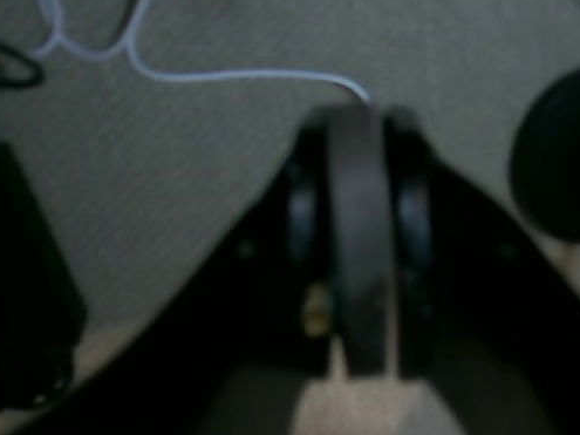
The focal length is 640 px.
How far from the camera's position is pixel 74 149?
29.8cm

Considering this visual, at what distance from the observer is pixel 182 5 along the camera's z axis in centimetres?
28.0

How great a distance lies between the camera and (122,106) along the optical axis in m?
0.293

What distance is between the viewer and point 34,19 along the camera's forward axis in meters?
0.275

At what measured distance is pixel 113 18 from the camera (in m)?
0.279
